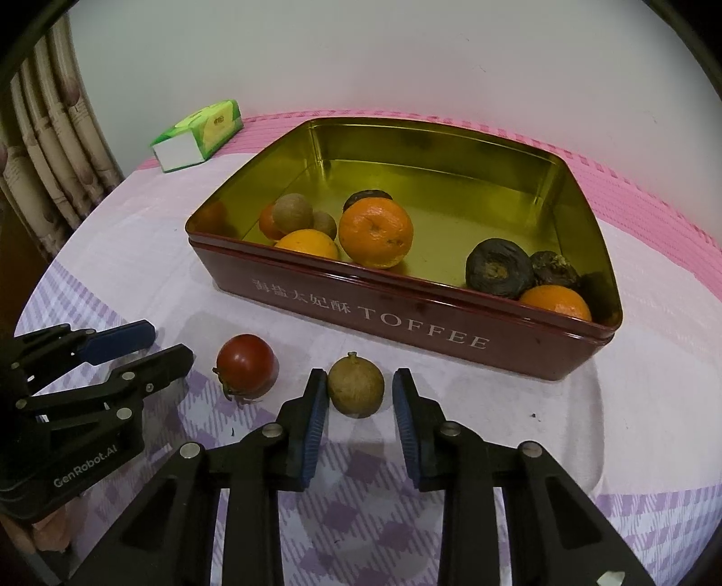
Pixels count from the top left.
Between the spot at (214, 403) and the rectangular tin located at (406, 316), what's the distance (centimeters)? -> 10.9
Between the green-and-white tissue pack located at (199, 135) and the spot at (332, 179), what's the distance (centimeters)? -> 23.6
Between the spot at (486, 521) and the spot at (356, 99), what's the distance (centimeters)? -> 46.8
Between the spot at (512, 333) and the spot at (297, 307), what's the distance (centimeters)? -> 10.7
